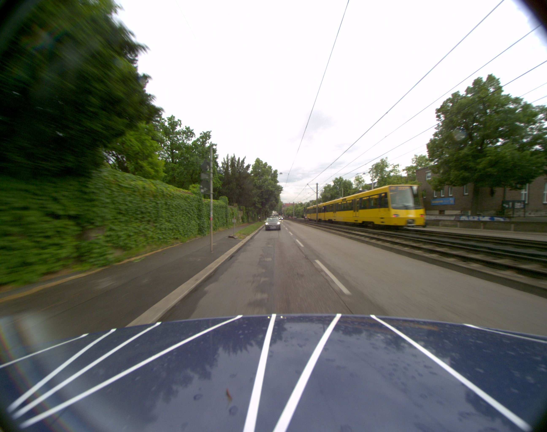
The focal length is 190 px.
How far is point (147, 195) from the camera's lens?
775cm

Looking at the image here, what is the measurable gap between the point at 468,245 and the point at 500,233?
41.8ft

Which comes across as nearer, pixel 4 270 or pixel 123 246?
pixel 4 270

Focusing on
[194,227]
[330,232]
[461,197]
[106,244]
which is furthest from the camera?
[461,197]

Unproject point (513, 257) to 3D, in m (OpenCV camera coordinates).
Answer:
(7.67, 1.27, 6.15)

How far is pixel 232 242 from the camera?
11.9m

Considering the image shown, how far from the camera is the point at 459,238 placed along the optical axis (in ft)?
35.8

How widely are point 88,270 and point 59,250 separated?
864 millimetres

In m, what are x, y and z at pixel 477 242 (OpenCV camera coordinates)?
(9.03, 1.08, 8.57)

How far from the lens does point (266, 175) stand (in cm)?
3911

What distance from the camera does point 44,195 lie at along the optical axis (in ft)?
13.6

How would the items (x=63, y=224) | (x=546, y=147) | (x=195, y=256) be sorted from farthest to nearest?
1. (x=546, y=147)
2. (x=195, y=256)
3. (x=63, y=224)

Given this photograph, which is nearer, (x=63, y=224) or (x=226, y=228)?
(x=63, y=224)

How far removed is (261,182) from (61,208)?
35102 millimetres

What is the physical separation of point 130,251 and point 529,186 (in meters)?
42.3

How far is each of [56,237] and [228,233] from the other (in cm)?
1278

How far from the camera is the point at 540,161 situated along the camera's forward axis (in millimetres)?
16856

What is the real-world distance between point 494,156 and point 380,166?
26.8 m

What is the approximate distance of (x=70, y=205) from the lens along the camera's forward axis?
4.76 meters

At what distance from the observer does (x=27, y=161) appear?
3.62 metres

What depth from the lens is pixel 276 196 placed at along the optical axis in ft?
132

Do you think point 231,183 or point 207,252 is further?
point 231,183

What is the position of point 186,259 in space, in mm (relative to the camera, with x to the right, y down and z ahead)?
(-3249, 1548, 7120)
